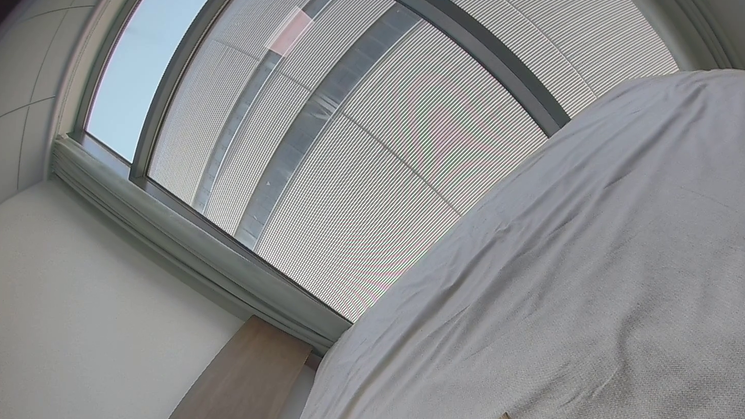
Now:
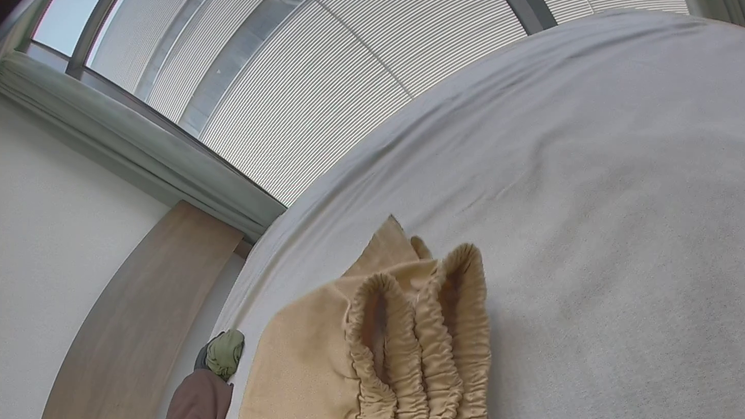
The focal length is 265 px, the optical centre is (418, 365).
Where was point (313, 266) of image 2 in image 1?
[410, 418]
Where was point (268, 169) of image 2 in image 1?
[332, 289]
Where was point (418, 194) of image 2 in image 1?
[511, 368]
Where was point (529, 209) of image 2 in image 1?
[624, 418]
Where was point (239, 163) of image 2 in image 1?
[305, 284]
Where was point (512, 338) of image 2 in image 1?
out of view
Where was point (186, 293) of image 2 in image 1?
[262, 404]
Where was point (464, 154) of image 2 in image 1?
[547, 326]
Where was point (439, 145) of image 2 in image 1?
[514, 302]
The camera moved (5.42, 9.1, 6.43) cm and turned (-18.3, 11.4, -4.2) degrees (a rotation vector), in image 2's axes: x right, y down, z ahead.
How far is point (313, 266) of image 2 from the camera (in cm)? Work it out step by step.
Match in image 1: (410, 418)
Lens distortion: too large to triangulate
Depth ≈ 36.5 cm
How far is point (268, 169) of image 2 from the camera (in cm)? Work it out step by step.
Match in image 1: (332, 289)
Lens distortion: too large to triangulate
Depth ≈ 96.6 cm
